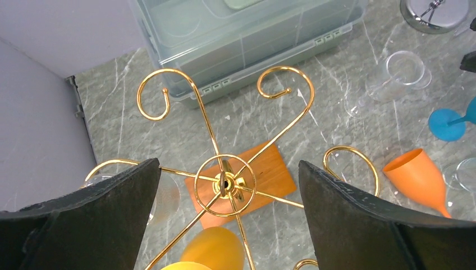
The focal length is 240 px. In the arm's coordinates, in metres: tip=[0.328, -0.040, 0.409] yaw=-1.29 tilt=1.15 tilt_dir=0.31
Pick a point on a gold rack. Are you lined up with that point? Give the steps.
Gold rack: at (230, 189)
Where the gripper would land, going straight down: (236, 177)
Gap right in the image ~ -0.006 m
Gap up in the image ~ -0.011 m
Image right, in the arm's axes = (cos(yaw), sin(yaw)) = (cos(-1.29), sin(-1.29)) = (0.277, -0.961)
Image up, in the arm's axes = (-sin(yaw), cos(yaw)) = (0.961, 0.277)
Move = gap right * image right + gap up * image up = -0.006 * (0.277, -0.961) + (-0.011) * (0.961, 0.277) = (-0.012, 0.003) m
Target = tip + move = (0.328, -0.040) + (-0.012, 0.003) = (0.316, -0.037) m
Length of the move = sqrt((-0.012)**2 + 0.003**2) = 0.012 m
Lined up (within 0.02 m)? 0.012 < 0.02, so yes
